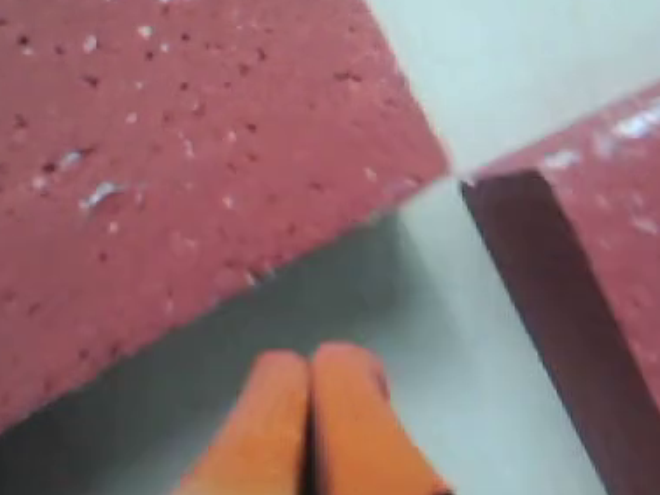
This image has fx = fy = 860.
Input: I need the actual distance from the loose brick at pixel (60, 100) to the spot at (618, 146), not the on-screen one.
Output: 96 mm
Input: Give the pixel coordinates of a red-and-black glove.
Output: No red-and-black glove visible
